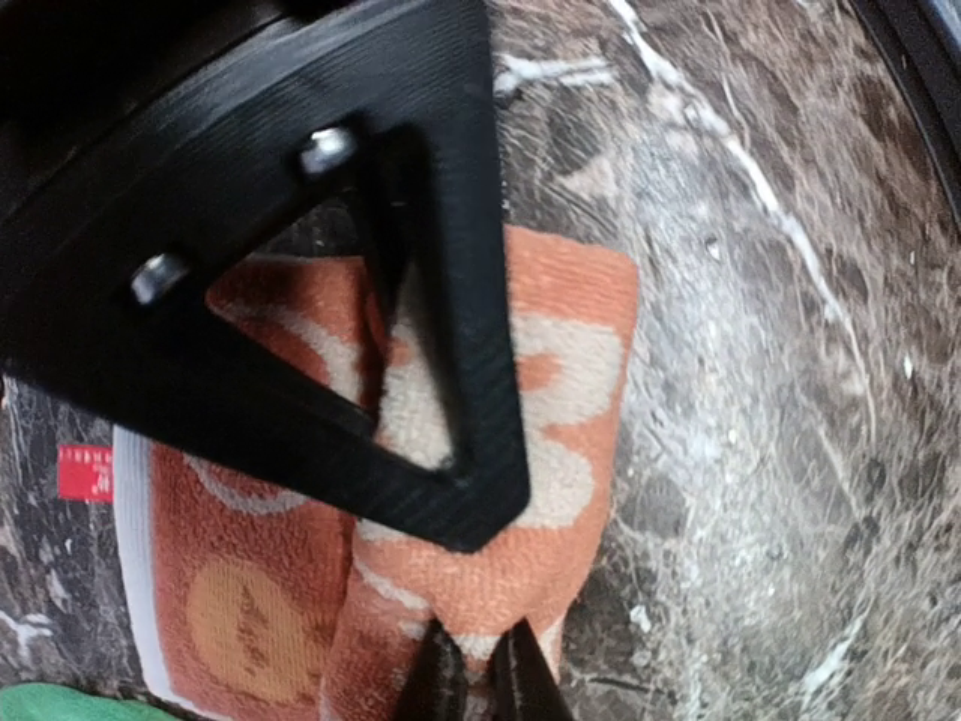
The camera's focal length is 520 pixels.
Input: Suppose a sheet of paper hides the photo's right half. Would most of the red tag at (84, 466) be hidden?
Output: No.
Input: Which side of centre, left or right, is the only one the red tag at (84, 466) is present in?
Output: Left.
